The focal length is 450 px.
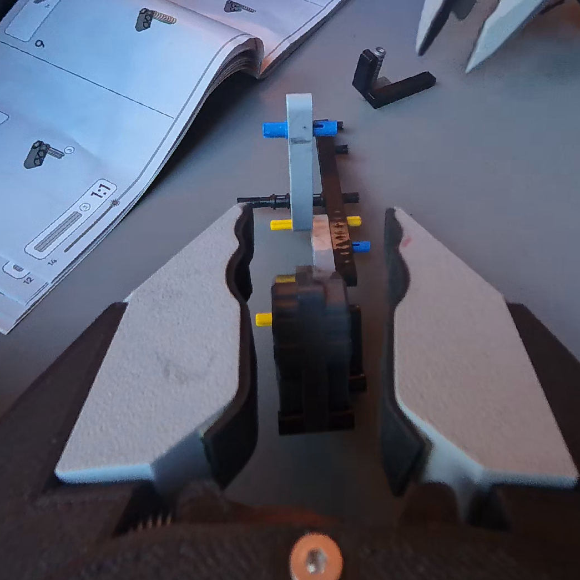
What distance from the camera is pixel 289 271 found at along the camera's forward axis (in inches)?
7.90

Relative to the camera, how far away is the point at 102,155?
0.217 m

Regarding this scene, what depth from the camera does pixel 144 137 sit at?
0.217 metres

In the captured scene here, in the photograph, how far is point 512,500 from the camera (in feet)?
0.199

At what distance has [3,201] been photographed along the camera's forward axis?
20.3 centimetres

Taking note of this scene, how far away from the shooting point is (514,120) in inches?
10.61

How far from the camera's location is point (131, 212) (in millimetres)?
209

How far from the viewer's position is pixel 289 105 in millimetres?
132

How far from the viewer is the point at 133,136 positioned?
218 mm
